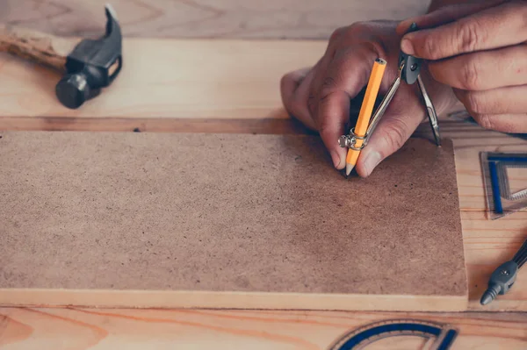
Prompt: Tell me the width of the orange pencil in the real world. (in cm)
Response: 0.8 cm

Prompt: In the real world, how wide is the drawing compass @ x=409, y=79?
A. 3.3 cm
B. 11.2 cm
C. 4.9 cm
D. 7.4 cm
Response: C

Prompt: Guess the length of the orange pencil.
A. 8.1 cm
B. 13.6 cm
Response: A

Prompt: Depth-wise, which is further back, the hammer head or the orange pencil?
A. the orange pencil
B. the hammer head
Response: B

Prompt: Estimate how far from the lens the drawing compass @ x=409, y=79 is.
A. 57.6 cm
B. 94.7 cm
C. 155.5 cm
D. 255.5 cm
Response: A

